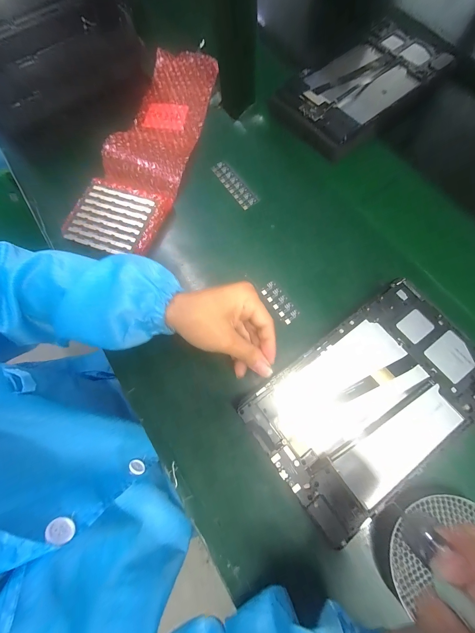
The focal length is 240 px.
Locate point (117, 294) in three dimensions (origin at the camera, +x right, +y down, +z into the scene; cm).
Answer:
(-10.2, -1.9, 20.7)

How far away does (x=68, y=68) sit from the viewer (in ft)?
1.143

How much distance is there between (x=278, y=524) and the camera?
243 mm

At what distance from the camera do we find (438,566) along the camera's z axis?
0.130 metres

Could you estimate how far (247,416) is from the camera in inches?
9.86

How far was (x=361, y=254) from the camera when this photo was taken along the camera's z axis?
0.316 metres

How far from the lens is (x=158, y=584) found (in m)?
0.248

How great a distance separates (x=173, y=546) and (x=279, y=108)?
623 mm

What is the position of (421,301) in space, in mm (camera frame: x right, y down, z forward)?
(205, -17, 271)

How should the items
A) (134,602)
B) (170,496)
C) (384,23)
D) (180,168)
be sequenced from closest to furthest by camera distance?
(134,602) → (170,496) → (180,168) → (384,23)

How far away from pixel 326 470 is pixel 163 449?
0.564 ft

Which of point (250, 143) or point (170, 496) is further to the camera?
point (250, 143)

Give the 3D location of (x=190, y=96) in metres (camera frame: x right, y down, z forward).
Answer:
(-0.080, -0.377, 0.416)

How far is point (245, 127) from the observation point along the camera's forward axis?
0.392 metres

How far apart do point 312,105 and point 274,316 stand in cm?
33.4

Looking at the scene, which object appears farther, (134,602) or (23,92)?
(23,92)

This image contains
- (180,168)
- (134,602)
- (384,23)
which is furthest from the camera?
(384,23)

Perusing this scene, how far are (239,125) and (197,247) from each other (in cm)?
22.3

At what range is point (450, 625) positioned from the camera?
12.6cm

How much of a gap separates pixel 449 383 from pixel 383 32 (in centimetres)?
56.3

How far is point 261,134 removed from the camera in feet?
1.260

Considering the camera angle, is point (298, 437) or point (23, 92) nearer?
point (298, 437)

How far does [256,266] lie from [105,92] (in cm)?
37.5
